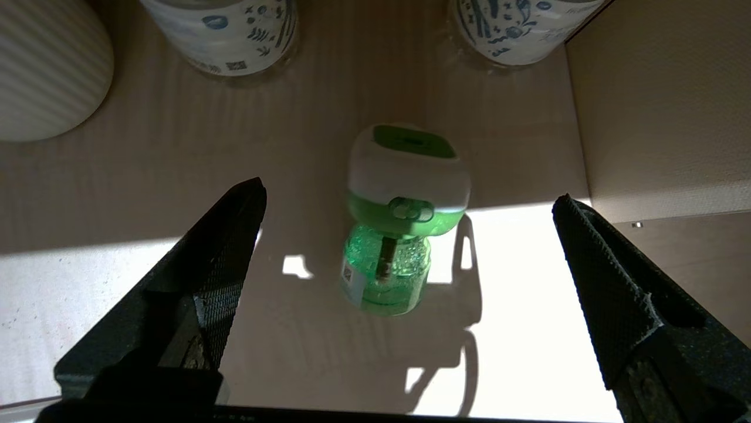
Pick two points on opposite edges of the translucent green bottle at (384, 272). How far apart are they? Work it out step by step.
Physical span ≈ 4.1 cm
Edges: (343, 264), (426, 280)
Span in the image = √((426 - 343)² + (280 - 264)²) = 85 px
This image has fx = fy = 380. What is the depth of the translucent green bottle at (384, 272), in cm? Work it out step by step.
Depth = focal length · physical span / span in the image = 380 · 4.1 / 85 = 18.3 cm
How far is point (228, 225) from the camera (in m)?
0.092
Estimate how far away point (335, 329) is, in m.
0.225
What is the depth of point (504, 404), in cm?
23.2
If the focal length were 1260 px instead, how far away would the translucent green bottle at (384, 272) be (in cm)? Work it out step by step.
Depth = focal length · physical span / span in the image = 1260 · 4.1 / 85 = 60.8 cm
